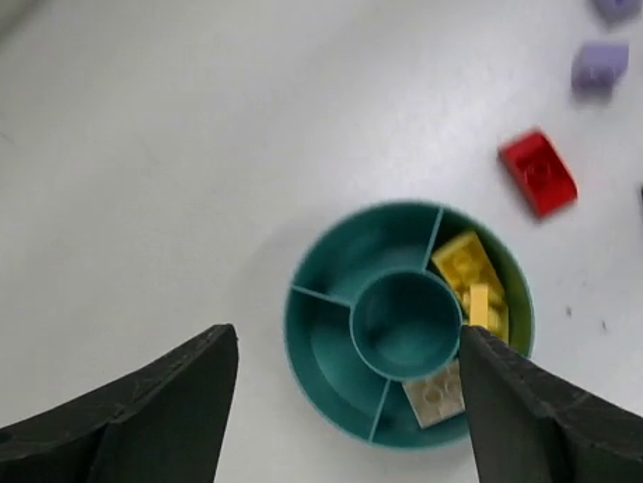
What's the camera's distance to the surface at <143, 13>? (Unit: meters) Approximately 0.486 m.
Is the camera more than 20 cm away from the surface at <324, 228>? Yep.
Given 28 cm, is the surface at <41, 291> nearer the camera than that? Nope.
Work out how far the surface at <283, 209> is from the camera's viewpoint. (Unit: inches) 17.3 in, roughly.
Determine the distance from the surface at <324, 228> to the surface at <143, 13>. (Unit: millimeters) It's about 244 mm.
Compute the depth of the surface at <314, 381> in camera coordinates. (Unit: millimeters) I'd estimate 343 mm.
